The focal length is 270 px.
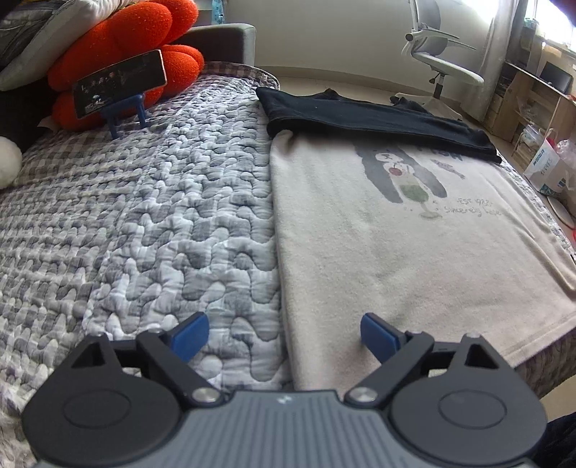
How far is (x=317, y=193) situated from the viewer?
9.11 inches

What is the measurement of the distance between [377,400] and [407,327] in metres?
0.12

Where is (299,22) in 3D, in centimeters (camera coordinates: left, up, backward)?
(-11.7, 175.1, -147.1)

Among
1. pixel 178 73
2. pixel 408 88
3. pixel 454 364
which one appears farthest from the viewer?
pixel 408 88

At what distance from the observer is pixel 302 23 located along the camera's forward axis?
58.14 inches

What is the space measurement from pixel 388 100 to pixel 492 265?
1.96m

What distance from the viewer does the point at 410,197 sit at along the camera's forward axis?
24.3cm

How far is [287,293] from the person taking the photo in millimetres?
167

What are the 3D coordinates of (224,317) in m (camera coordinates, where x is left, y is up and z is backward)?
(0.036, -0.039, -0.159)

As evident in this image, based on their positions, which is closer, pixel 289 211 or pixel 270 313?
pixel 270 313

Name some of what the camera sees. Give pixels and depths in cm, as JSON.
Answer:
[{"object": "folded black garment", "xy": [360, 115], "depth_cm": 34.2}, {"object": "blue stand", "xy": [124, 107], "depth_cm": 31.8}, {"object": "orange plush", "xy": [126, 47], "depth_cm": 31.5}, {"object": "cream T-shirt", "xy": [396, 252], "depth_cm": 19.8}, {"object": "quilted bed", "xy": [162, 234], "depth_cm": 20.1}]

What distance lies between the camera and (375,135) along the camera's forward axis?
0.31 m

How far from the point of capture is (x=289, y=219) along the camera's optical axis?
0.673ft

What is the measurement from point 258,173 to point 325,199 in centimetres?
7.1

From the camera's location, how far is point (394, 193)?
0.797 feet

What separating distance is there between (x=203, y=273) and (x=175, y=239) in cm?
4.2

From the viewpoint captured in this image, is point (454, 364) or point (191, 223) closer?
point (454, 364)

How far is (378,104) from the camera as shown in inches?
14.90
